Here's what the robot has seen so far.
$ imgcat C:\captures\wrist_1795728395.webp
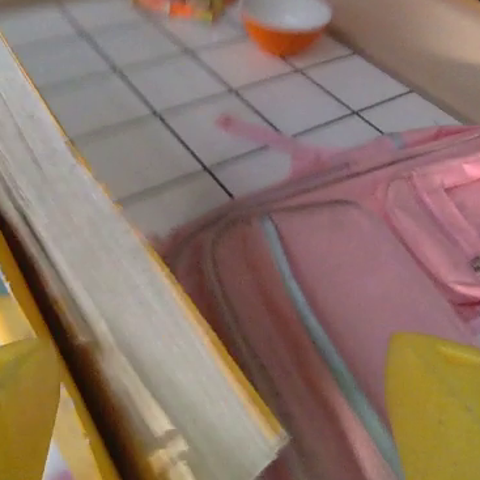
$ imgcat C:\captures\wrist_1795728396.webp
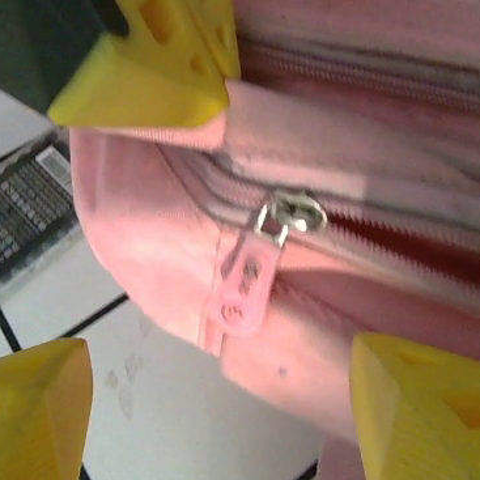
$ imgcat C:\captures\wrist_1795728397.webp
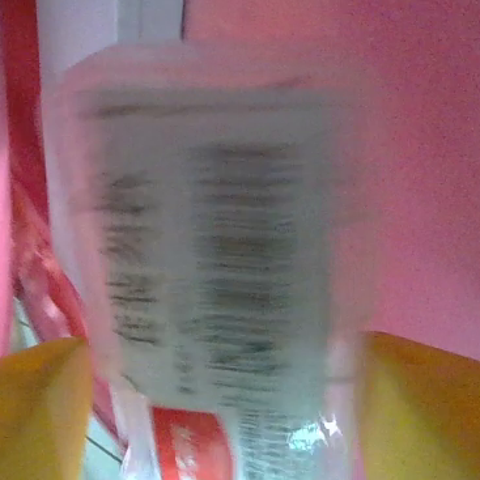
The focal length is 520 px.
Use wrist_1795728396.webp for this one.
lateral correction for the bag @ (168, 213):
Left
